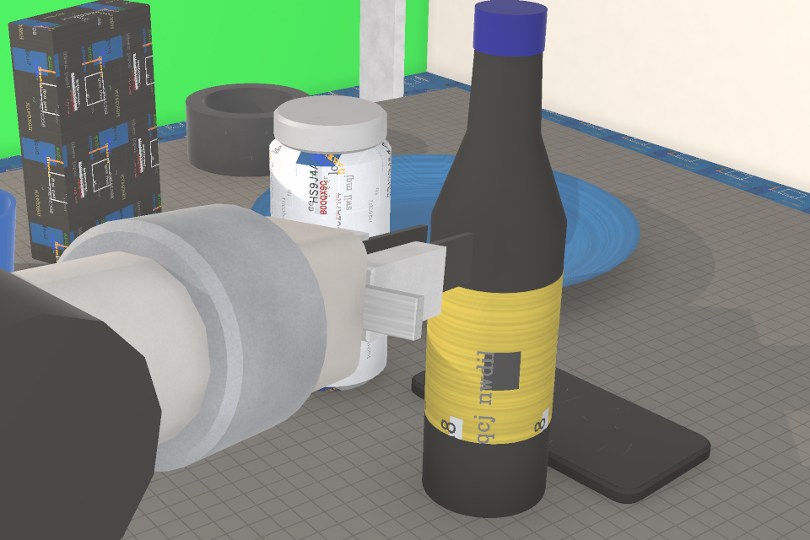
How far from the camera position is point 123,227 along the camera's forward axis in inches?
13.85

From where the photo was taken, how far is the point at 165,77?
3.783 metres

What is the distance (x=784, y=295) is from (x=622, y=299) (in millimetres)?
108

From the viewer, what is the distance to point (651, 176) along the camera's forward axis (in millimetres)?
1033

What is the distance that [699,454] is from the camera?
63.1 cm

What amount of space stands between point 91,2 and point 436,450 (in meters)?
0.427

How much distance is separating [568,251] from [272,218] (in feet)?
1.519

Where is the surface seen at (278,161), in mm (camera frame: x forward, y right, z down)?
(649, -65, -55)

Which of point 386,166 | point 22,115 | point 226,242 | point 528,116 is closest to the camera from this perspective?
point 226,242

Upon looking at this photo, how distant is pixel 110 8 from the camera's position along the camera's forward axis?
0.830m

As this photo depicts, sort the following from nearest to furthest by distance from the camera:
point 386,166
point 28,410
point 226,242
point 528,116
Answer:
point 28,410 → point 226,242 → point 528,116 → point 386,166

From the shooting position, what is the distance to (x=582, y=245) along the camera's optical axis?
2.851 ft

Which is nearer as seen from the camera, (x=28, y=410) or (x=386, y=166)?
(x=28, y=410)

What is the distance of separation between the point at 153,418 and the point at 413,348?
1.493 ft

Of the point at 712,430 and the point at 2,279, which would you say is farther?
the point at 712,430

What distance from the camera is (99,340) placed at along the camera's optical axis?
0.276 meters

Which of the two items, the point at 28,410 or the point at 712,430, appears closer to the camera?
the point at 28,410

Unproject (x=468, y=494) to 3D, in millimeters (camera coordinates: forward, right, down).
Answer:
(586, 29, 104)

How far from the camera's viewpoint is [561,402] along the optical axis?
0.673 m

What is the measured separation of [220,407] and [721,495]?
1.124 feet

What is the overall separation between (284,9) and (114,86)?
10.630 ft

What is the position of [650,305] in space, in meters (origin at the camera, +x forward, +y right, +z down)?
(0.806, 0.156, 0.023)

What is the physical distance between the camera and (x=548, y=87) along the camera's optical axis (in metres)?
4.053
